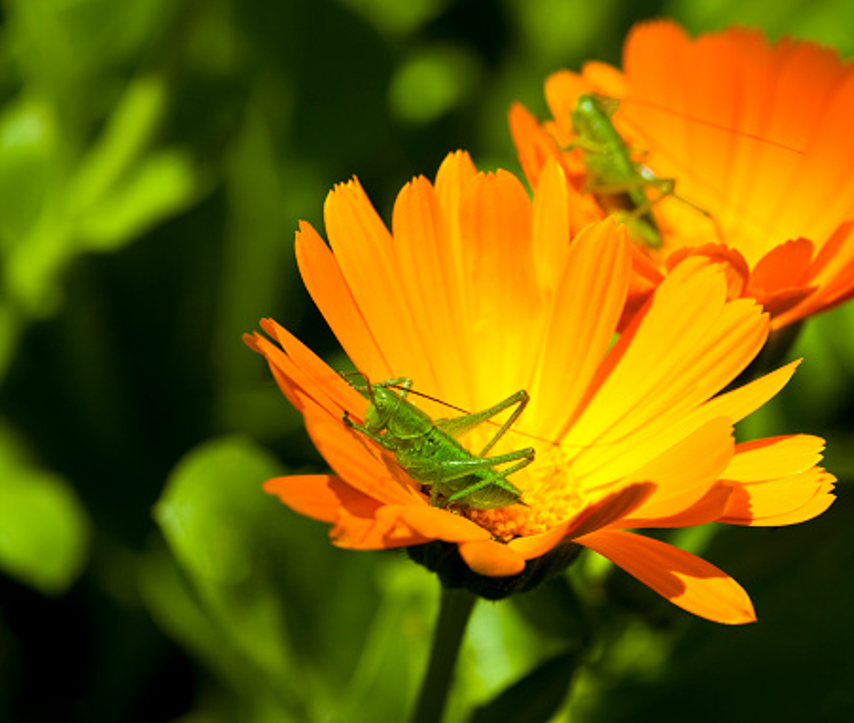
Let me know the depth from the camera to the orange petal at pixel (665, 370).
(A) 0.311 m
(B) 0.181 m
(B)
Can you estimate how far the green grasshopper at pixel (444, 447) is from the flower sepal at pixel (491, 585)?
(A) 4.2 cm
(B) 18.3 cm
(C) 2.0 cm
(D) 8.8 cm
(C)
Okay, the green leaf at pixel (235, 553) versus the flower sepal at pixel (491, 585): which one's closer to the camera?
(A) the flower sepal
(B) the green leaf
(A)
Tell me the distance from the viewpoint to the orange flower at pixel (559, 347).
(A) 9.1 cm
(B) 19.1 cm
(B)
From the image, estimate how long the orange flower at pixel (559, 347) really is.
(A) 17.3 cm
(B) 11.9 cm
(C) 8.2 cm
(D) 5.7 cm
(D)
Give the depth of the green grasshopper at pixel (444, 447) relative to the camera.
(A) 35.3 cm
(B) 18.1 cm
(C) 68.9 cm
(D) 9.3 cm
(B)
